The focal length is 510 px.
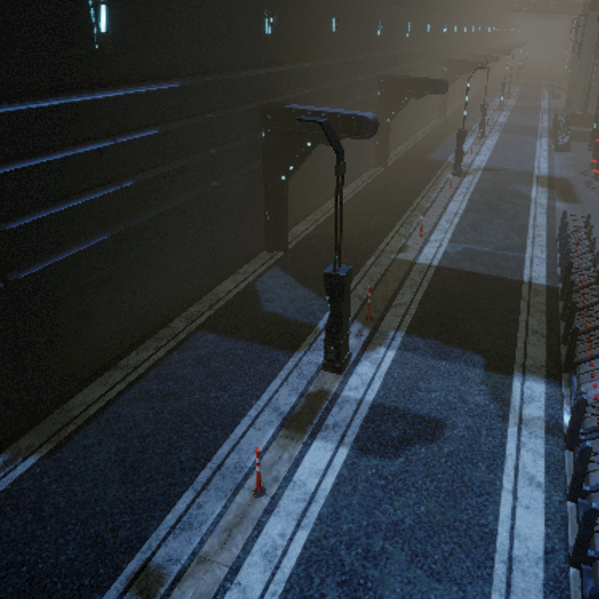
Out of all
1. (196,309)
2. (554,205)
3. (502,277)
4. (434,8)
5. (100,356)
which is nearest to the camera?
(100,356)

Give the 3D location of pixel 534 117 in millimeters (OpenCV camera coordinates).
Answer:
(21442, -16559, 42511)

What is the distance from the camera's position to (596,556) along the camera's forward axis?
7552 mm

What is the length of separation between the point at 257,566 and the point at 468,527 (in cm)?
330

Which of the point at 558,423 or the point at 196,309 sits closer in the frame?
the point at 558,423

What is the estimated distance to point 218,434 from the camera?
10.6 metres

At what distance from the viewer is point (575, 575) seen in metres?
7.73

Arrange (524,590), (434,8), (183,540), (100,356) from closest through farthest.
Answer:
1. (524,590)
2. (183,540)
3. (100,356)
4. (434,8)

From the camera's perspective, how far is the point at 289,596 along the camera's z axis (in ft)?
26.0

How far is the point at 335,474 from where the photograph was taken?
9641 mm

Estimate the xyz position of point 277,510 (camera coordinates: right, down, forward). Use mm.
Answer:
(-268, 3350, 9160)

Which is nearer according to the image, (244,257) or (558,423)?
(558,423)

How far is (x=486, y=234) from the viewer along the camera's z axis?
61.9 feet

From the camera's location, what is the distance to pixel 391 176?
25.6m

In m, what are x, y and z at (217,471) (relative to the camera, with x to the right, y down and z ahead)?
(-1.35, 2.91, 9.88)

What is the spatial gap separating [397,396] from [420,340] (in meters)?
2.23

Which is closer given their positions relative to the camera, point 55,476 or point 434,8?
point 55,476

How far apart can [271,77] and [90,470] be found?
37.6 ft

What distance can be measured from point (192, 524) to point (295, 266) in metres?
9.08

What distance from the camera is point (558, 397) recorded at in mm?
10974

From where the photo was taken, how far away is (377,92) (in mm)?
25362

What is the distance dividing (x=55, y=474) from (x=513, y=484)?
7.90 metres

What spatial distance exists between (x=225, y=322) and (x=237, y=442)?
4224 mm
